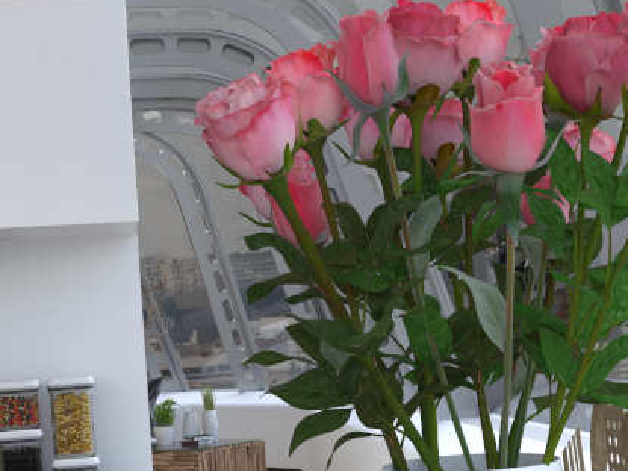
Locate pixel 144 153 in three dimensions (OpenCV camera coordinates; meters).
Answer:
(-1.55, -0.74, 12.46)

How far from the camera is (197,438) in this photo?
1065 cm

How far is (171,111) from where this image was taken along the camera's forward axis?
11555 mm

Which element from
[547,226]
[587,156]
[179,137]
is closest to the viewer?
[587,156]

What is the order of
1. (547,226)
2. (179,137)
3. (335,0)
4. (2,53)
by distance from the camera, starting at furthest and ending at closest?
(179,137) → (335,0) → (2,53) → (547,226)

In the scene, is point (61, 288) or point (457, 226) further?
point (61, 288)

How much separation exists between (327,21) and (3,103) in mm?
4459

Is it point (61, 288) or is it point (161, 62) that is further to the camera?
point (161, 62)

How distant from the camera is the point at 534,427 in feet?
20.7

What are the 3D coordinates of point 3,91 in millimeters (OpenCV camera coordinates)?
(-698, -321, 3077)

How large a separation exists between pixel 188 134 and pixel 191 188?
1.41 m

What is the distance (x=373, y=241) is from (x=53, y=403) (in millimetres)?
2503

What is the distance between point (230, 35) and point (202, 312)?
16.7 feet

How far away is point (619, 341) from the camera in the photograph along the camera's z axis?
86 cm

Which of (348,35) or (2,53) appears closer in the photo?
(348,35)

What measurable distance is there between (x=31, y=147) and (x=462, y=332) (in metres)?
2.34

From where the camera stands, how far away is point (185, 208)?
12.7 metres

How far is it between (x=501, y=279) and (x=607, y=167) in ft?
0.58

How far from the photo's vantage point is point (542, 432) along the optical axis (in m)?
6.01

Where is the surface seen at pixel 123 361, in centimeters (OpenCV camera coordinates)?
(-48, 32, 340)

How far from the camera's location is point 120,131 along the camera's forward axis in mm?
3105

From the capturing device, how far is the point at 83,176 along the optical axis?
121 inches

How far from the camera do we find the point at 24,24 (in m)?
3.10
